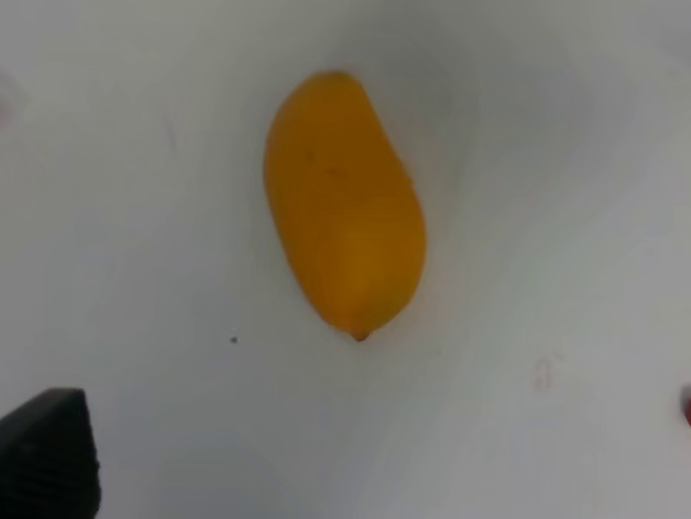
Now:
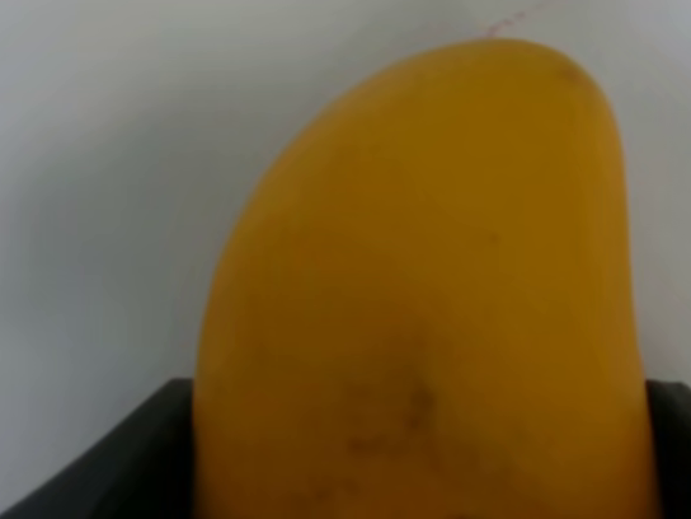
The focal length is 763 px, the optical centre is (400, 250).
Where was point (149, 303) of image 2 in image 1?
[255, 189]
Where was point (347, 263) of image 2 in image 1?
[302, 122]
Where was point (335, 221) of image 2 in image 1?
[298, 114]
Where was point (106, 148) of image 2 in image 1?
[232, 143]
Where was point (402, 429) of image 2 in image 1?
[321, 151]
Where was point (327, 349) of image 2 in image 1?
[300, 141]
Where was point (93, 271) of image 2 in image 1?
[235, 184]
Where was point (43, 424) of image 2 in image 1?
[228, 239]
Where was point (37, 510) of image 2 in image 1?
on the gripper
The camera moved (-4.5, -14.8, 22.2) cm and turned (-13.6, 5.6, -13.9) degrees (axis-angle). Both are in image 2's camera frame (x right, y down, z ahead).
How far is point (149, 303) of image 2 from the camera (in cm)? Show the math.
In image 1: (255, 189)
Lens distortion: small
With the camera's turn undone = (255, 189) rotated by (13.6, -5.6, 13.9) degrees = (210, -49)
Shift in y = -49 − 303 = -352 px
Pixels from centre = -49 − 250 = -299 px
Depth = (focal length × move down − pixels from centre × move ahead) / shift = (763 × (-14.8) − (-299) × 22.2) / (-352) = (-11292.4 − (-6637.8)) / (-352) = -4654.6 / (-352) = 13.2 cm
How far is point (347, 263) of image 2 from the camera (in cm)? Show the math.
In image 1: (302, 122)
Lens distortion: small
With the camera's turn undone = (302, 122) rotated by (13.6, -5.6, 13.9) degrees = (275, -110)
Shift in y = -110 − 263 = -373 px
Pixels from centre = -110 − 250 = -360 px
Depth = (focal length × move down − pixels from centre × move ahead) / shift = (763 × (-14.8) − (-360) × 22.2) / (-373) = (-11292.4 − (-7992)) / (-373) = -3300.4 / (-373) = 8.8 cm
